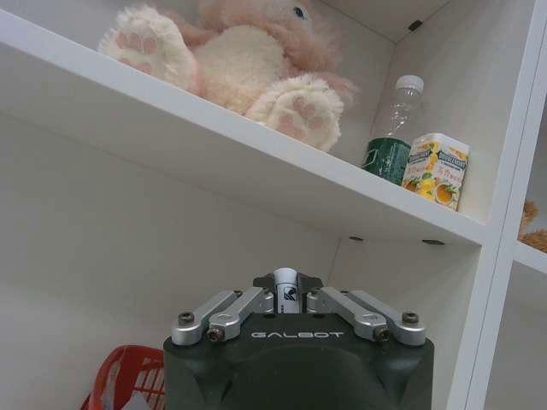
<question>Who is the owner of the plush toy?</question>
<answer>The photo cannot show that.</answer>
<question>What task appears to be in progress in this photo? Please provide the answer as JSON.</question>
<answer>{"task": "a gripper is holding a small white cylindrical object in front of shelving"}</answer>
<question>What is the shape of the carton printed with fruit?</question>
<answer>The carton has a rectangular, box-like shape.</answer>
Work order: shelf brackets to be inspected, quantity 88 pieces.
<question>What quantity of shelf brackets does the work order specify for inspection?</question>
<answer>The work order specifies 88 pieces.</answer>
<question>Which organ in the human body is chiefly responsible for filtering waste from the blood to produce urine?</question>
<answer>The kidney is chiefly responsible for filtering waste from the blood to produce urine.</answer>
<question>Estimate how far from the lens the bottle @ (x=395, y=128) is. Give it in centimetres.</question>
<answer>38.2 cm</answer>
